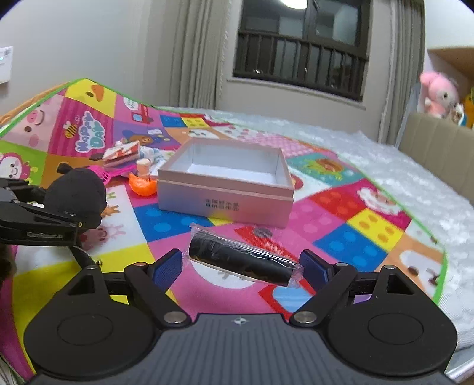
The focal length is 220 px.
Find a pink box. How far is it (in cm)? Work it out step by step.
Position in the image: (236, 181)
Edges: (160, 169), (293, 190)
Size in pixels = √((293 − 160)² + (190 − 169)²) = 135 px
Real size ≈ 19.0 cm
Depth = focal length × real size / size in pixels = 220 × 19.0 / 135 = 31.0 cm
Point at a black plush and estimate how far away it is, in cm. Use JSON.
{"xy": [78, 193], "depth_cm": 19.0}
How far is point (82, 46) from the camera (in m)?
0.759
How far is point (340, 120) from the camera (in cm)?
202.9
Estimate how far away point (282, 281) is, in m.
0.120
